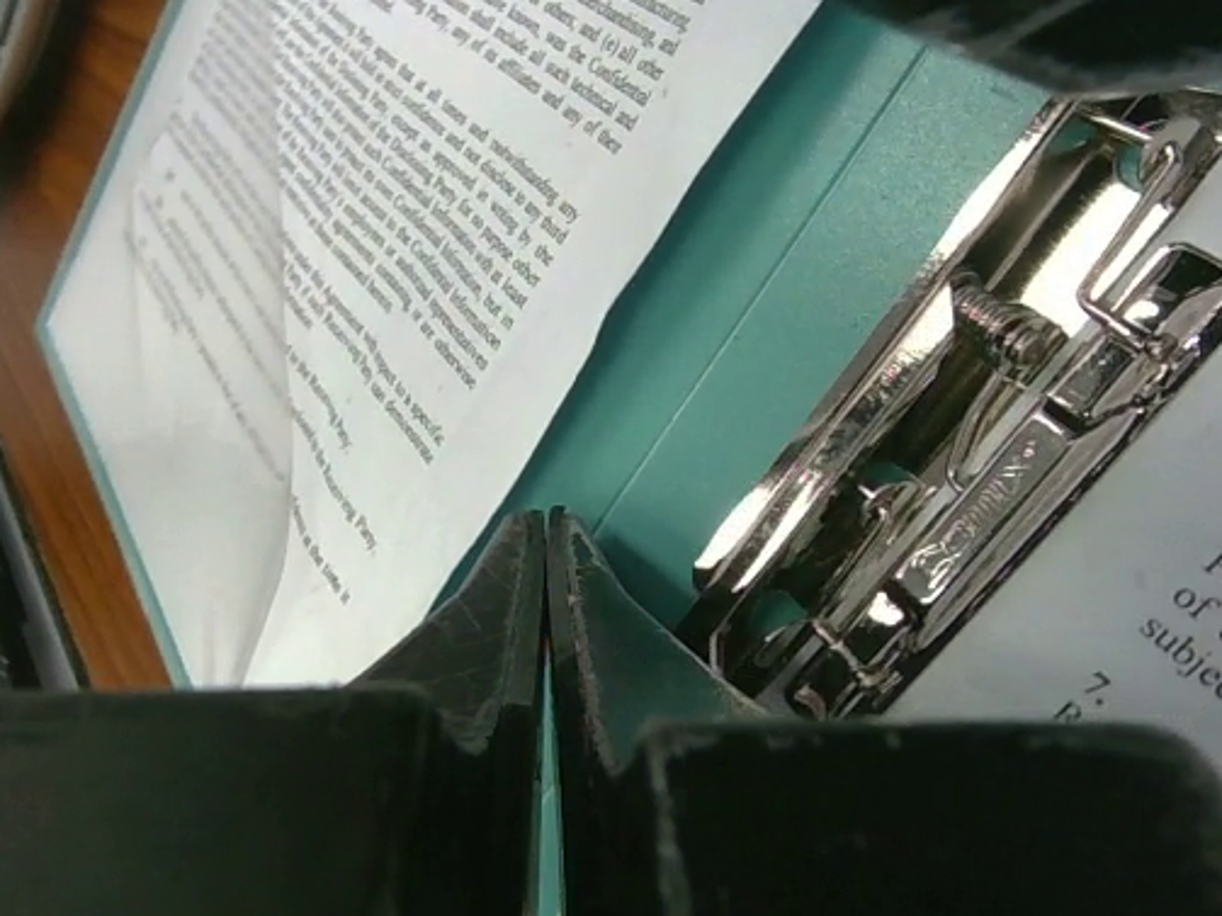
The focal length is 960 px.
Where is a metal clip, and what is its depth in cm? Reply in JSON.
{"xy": [1048, 329], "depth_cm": 11.0}
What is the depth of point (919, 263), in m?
0.12
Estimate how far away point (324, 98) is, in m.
0.22
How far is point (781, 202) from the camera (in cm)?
13.7
